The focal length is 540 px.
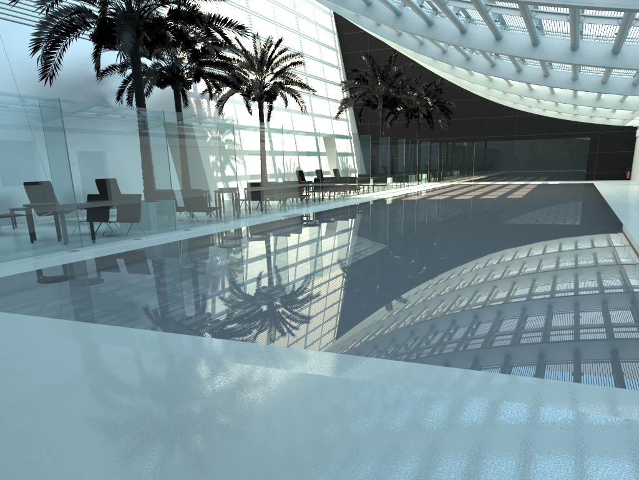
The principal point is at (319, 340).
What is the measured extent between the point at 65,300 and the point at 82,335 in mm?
1734

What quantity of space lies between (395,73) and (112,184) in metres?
21.5

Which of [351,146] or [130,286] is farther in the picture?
[351,146]

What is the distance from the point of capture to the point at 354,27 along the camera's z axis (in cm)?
3916

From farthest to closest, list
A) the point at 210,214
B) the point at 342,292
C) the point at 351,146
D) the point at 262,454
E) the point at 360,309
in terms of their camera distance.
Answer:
the point at 351,146
the point at 210,214
the point at 342,292
the point at 360,309
the point at 262,454

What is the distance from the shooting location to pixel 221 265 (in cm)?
851

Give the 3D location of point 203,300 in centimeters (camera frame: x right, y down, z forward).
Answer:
(-134, -47, 629)

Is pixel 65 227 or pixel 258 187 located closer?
pixel 65 227

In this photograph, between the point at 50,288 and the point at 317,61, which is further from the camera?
the point at 317,61

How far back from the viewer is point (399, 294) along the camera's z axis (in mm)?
6354

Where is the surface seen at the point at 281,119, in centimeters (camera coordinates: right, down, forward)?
(-213, -1250, 3064)

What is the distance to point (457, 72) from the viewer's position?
85.0 feet

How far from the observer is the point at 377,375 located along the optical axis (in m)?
3.88

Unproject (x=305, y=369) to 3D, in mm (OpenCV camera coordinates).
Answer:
(-103, 208, 4009)

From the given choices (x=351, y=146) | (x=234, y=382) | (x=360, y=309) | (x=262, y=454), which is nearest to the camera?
(x=262, y=454)

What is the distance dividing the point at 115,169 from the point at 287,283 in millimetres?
6110

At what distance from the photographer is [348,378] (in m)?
3.82

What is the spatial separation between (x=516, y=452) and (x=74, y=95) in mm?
19699

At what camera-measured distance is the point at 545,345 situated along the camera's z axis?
4.46 m

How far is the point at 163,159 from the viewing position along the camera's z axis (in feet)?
40.4

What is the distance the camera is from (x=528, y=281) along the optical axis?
22.4 feet

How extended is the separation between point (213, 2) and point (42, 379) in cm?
2748

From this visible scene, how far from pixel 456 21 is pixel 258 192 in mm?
6842
